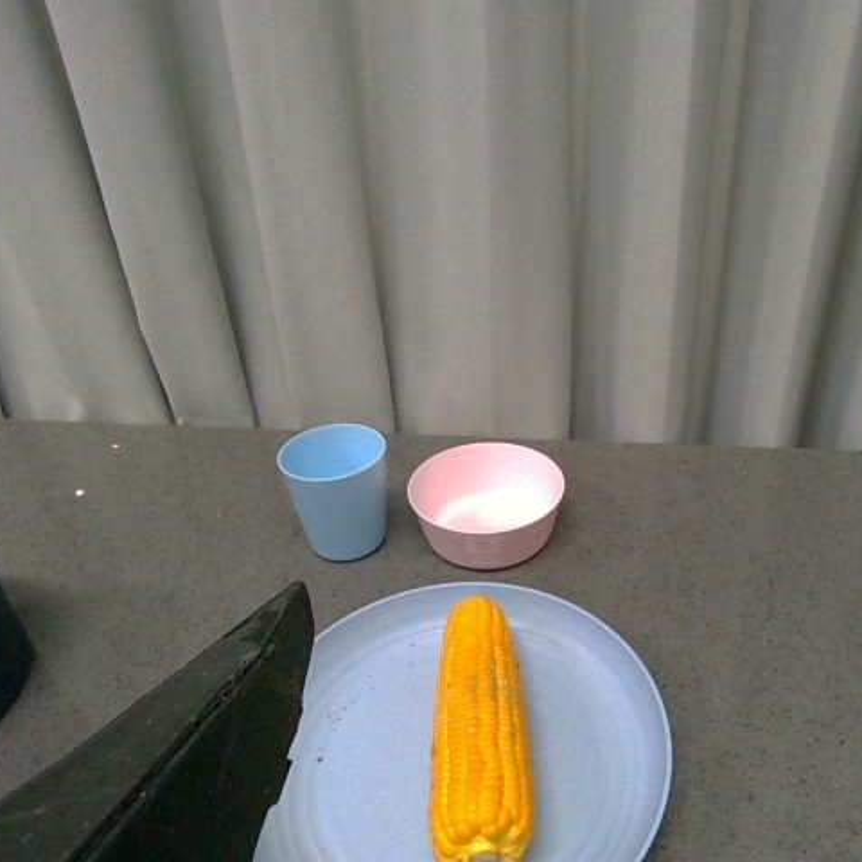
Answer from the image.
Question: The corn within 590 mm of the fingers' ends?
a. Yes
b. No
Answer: a

